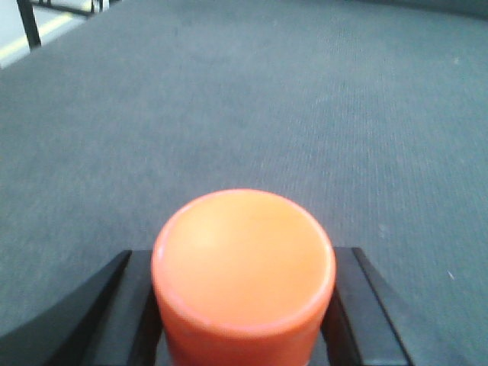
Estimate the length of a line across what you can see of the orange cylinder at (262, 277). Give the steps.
Real size: about 4.2 cm
Edges: (152, 277), (334, 277)
Size in pixels = 334 - 152 = 182 px
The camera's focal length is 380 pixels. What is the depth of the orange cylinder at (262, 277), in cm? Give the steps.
Distance from the camera = focal length * real size / size in pixels = 380 * 4.2 / 182 = 8.8 cm
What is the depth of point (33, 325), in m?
0.075
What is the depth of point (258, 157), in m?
0.237
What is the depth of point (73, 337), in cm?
7.1
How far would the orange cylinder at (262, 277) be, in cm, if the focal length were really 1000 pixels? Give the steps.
Distance from the camera = focal length * real size / size in pixels = 1000 * 4.2 / 182 = 23.1 cm
